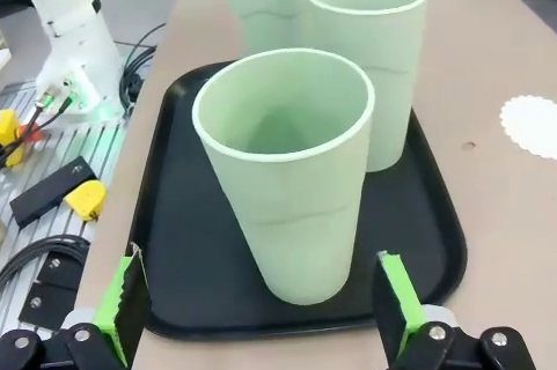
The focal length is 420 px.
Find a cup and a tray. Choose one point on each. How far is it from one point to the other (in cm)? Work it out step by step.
Cup: at (281, 117), depth: about 25.1 cm
Tray: at (210, 294), depth: about 29.6 cm
Offset in the image plane: about 13.5 cm
Depth offset = 29.6 - 25.1 = 4.5 cm
Distance = sqrt(offset in the image plane^2 + depth offset^2) = sqrt(13.5^2 + 4.5^2) = 14.2 cm
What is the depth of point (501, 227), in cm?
29.7
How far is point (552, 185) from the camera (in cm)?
31.2
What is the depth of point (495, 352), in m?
0.082
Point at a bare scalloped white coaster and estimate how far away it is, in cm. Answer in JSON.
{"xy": [540, 125], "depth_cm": 36.3}
